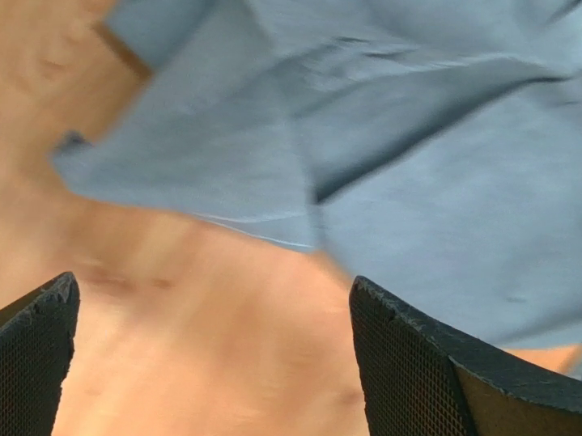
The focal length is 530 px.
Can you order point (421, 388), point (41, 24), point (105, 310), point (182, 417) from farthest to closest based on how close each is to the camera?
point (182, 417)
point (105, 310)
point (41, 24)
point (421, 388)

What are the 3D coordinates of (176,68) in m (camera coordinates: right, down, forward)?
(-0.057, -0.073, 0.253)

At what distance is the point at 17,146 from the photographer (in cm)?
25.0

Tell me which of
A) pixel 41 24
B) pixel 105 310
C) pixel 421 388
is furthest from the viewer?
pixel 105 310

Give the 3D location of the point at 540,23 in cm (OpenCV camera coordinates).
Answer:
(13.6, -10.8, 31.2)

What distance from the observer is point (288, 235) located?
28.7 cm

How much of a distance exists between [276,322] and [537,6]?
228 millimetres

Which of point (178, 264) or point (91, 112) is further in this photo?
point (178, 264)

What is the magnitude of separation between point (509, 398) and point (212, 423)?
0.888 ft

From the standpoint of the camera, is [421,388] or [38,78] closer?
[421,388]

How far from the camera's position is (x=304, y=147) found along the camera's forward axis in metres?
0.284

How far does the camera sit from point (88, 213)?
26.7cm

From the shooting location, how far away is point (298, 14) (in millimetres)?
267

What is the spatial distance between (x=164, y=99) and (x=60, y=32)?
0.062 meters

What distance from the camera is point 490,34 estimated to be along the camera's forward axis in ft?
0.998

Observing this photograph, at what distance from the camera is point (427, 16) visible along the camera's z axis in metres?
0.292

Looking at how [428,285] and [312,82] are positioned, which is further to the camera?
[428,285]

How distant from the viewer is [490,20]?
303mm

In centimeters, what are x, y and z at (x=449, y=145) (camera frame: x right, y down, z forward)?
(8.7, -4.1, 31.1)

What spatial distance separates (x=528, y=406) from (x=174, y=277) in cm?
23.8

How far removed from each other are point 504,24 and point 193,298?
0.749ft

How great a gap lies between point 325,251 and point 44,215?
0.512ft

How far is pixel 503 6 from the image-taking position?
0.303m
